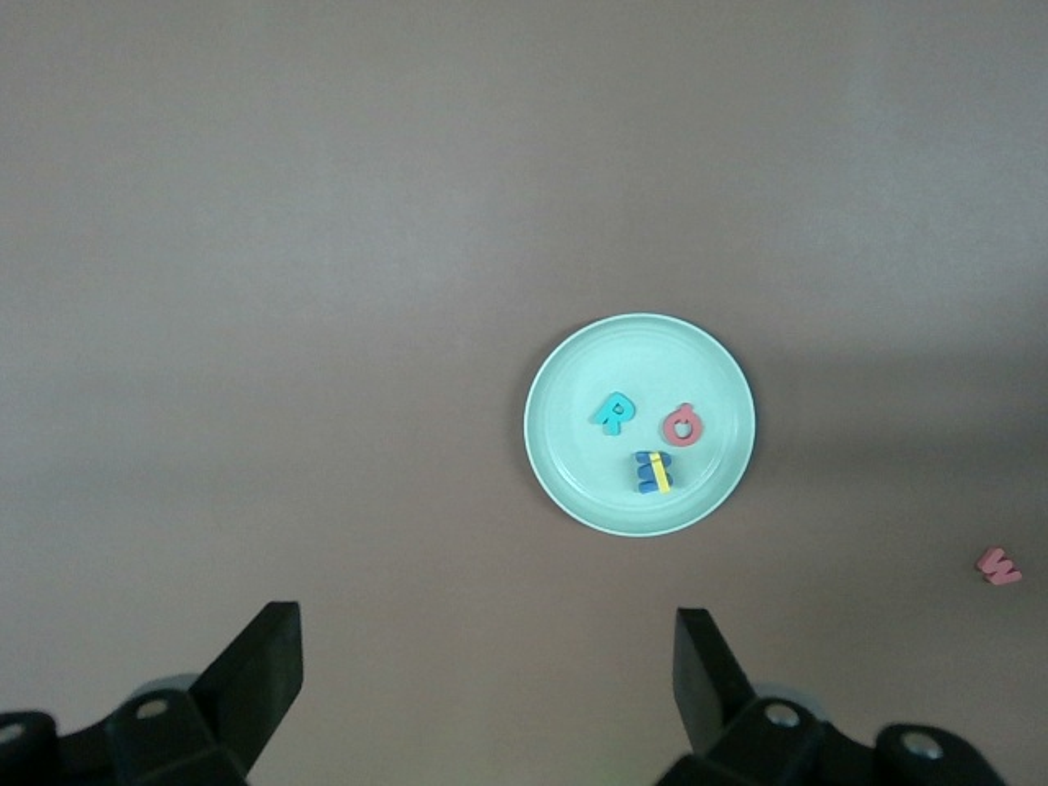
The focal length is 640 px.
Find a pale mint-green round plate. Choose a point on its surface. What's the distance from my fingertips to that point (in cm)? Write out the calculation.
Where the fingertips would meet: pixel (489, 639), depth: about 16.4 cm
Pale mint-green round plate: pixel (652, 359), depth: about 56.2 cm
Ahead = object depth - fingertip depth = 56.2 - 16.4 = 39.8 cm
Right of the fingertips: about 11.9 cm
Down from the fingertips: about -9.8 cm
Total distance = sqrt(ahead^2 + right^2 + down^2) = sqrt(39.8^2 + 11.9^2 + (-9.8)^2) = 42.7 cm
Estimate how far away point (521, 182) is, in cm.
54.9
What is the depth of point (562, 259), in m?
0.558
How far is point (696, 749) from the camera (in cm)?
12.6
